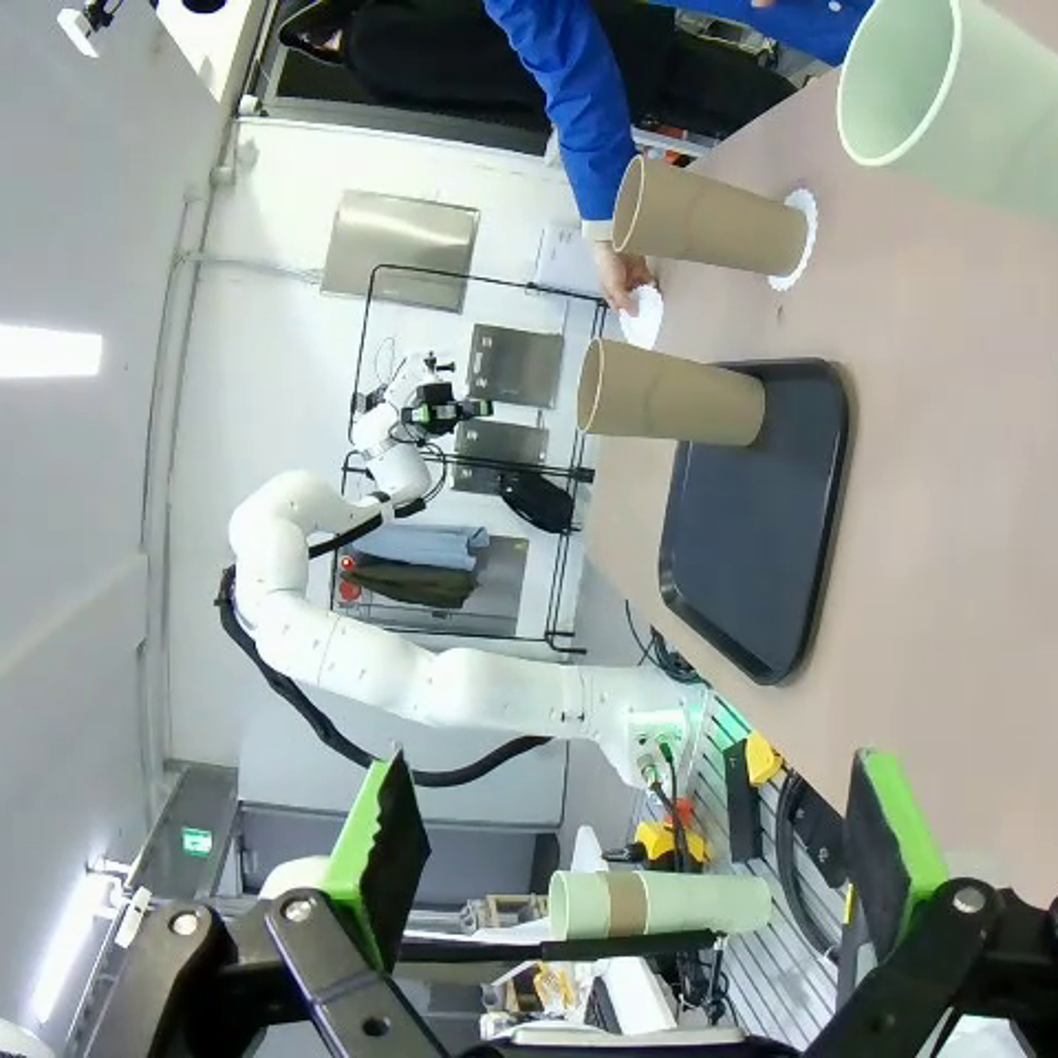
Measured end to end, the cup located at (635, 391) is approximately 166mm.
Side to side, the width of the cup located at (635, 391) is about 69mm.
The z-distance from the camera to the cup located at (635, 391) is 658mm.
